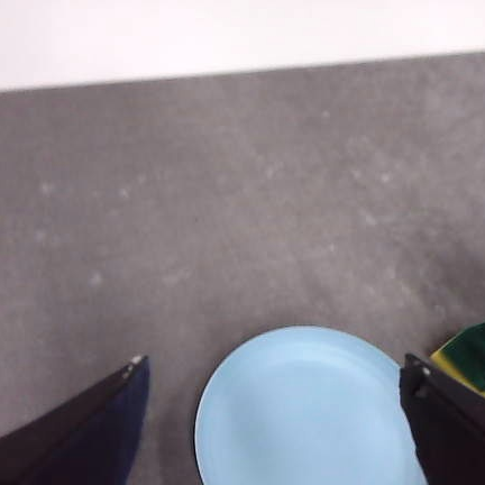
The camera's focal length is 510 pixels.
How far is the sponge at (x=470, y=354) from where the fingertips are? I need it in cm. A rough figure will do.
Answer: 41
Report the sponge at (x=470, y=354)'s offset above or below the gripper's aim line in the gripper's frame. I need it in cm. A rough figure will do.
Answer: down 17
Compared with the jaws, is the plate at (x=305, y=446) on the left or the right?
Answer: right
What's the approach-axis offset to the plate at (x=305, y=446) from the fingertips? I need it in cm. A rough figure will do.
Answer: 24
